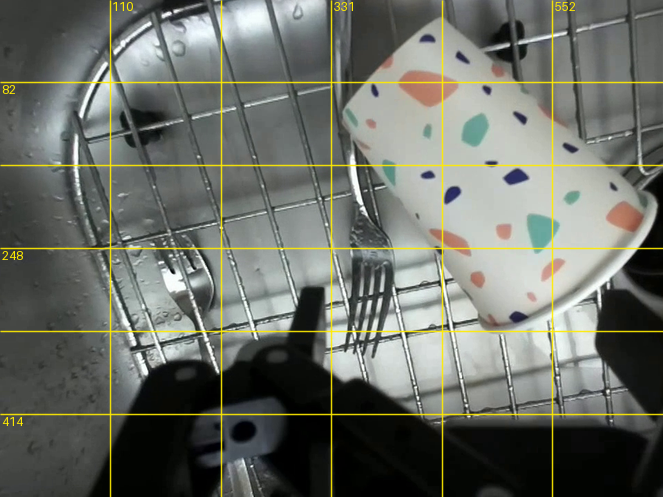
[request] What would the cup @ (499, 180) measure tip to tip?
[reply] Around 11.2 cm, longest side.
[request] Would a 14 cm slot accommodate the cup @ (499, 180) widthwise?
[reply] yes
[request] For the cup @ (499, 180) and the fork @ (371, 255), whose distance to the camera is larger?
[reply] The fork sits farther back.
